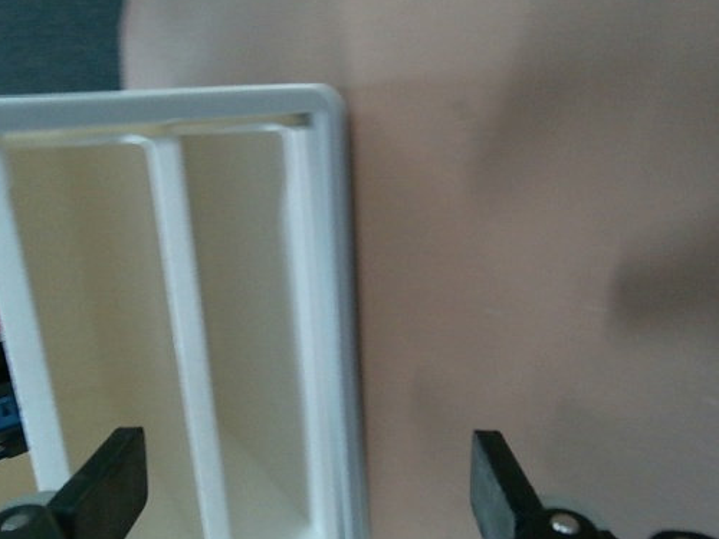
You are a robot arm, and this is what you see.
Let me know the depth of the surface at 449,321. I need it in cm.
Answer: 24.2 cm
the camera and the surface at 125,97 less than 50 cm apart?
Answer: Yes
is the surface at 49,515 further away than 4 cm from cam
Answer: Yes
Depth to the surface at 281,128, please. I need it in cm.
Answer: 26.1 cm
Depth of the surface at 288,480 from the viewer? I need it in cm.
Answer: 36.7 cm
